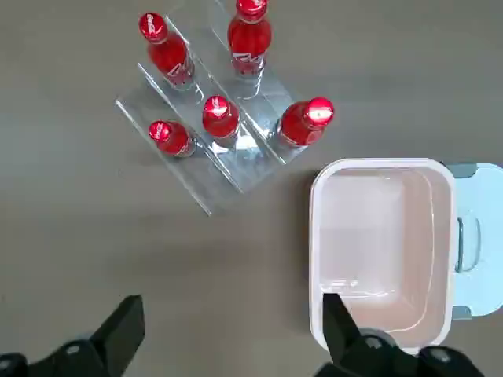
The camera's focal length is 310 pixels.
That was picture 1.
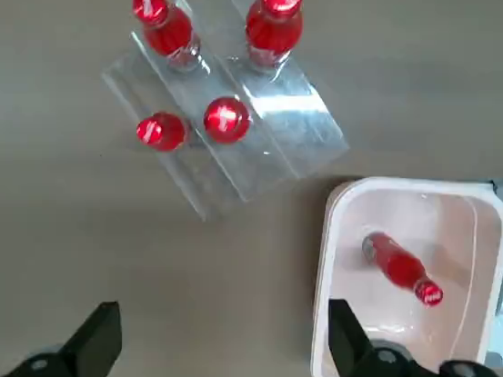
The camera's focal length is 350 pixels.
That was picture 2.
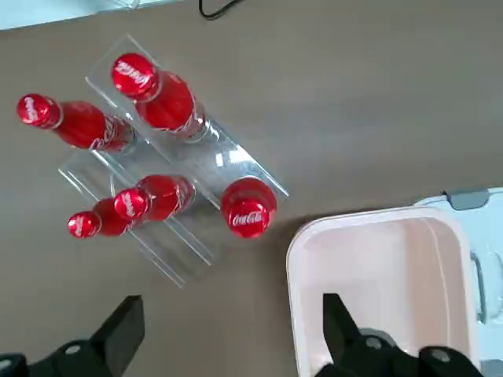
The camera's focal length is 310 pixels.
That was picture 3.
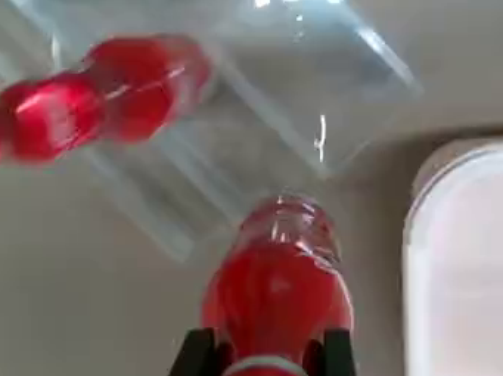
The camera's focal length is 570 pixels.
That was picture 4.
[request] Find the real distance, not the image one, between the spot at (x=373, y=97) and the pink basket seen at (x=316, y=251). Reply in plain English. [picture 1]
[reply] About 34.2 centimetres.
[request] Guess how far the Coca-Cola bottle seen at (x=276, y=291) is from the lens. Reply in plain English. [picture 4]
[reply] The Coca-Cola bottle seen at (x=276, y=291) sits about 17.0 centimetres away.
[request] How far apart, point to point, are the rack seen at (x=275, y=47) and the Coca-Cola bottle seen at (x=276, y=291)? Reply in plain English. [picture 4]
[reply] It's about 32.3 centimetres.
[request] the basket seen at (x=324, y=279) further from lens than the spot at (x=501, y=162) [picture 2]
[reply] no
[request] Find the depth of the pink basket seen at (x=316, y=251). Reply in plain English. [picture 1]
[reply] Approximately 49.2 centimetres.
